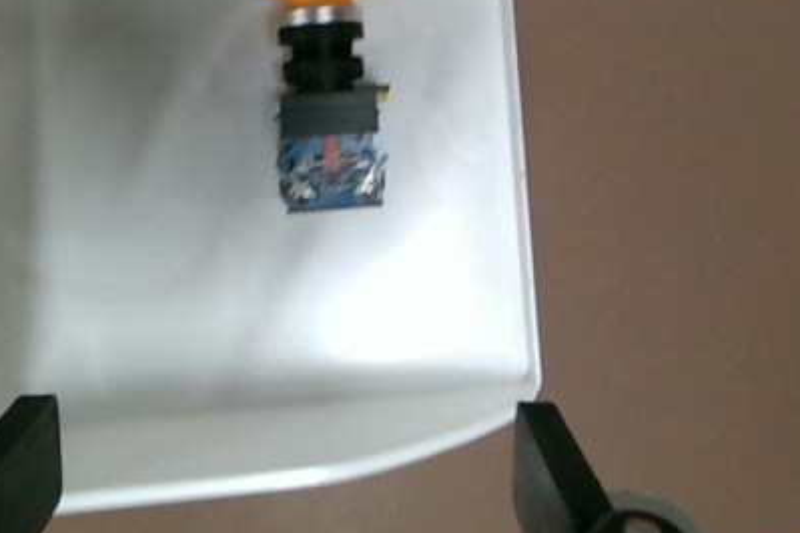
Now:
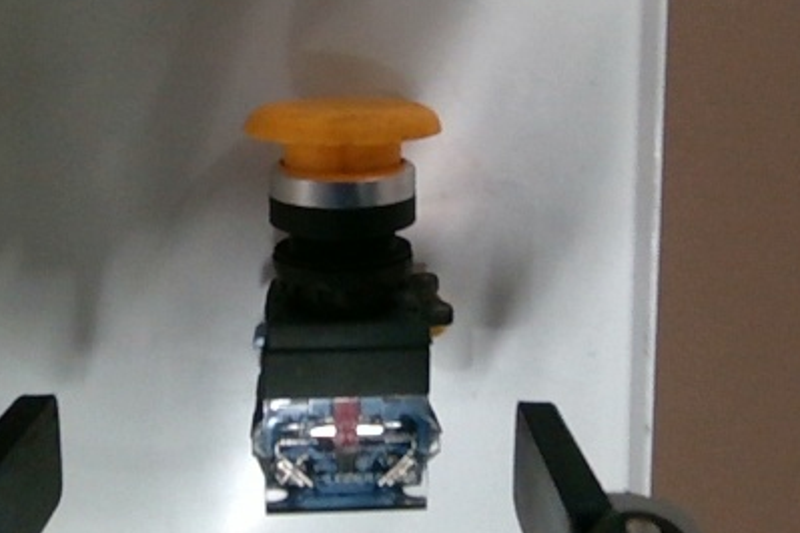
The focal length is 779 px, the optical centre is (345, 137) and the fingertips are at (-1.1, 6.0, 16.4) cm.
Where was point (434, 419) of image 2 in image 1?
[382, 149]
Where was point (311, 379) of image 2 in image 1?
[310, 126]
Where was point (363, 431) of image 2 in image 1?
[342, 158]
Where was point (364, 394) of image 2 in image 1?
[341, 134]
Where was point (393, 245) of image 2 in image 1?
[352, 52]
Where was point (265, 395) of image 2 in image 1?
[284, 138]
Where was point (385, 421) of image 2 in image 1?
[355, 152]
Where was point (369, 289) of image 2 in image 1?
[339, 73]
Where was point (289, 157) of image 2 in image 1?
out of view
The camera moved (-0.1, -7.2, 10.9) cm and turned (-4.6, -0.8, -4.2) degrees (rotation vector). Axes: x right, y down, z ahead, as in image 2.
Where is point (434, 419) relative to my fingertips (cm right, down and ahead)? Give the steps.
In image 1: (382, 149)
Lens distortion: small
Without the rotation = (382, 149) rotated by (4.6, 0.8, 4.2) degrees = (394, 90)
Parallax in y = 90 - 419 = -329 px
Pixels from centre = 90 - 137 = -47 px
Depth = (focal length * move down - pixels from centre * move ahead) / parallax = (779 * (-7.2) - (-47) * 10.9) / (-329) = (-5608.8 - (-512.3)) / (-329) = -5096.5 / (-329) = 15.5 cm
Right of the camera = (x - centre x) * depth / focal length = (434 - 345) * 15.5 / 779 = 1.8 cm
Down from the camera = (y - centre y) * depth / focal length = (419 - 137) * 15.5 / 779 = 5.6 cm
Offset = (right, down, depth) - fingertips = (1.8, 5.6, 15.5) - (-1.1, 6.0, 16.4) = (2.9, -0.4, -0.9) cm
Would the fingertips close on that exact spot? maybe
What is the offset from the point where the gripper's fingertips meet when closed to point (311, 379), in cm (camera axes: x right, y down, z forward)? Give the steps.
In image 1: (310, 126)
Lens distortion: small
Without the rotation = (310, 126) rotated by (4.6, 0.8, 4.2) degrees = (324, 61)
Parallax in y = 61 - 379 = -318 px
Pixels from centre = 61 - 137 = -76 px
Depth = (focal length * move down - pixels from centre * move ahead) / parallax = (779 * (-7.2) - (-76) * 10.9) / (-318) = (-5608.8 - (-828.4)) / (-318) = -4780.4 / (-318) = 15.0 cm
Right of the camera = (x - centre x) * depth / focal length = (311 - 345) * 15.0 / 779 = -0.7 cm
Down from the camera = (y - centre y) * depth / focal length = (379 - 137) * 15.0 / 779 = 4.7 cm
Offset = (right, down, depth) - fingertips = (-0.7, 4.7, 15.0) - (-1.1, 6.0, 16.4) = (0.4, -1.3, -1.4) cm
Would the fingertips close on that exact spot? maybe
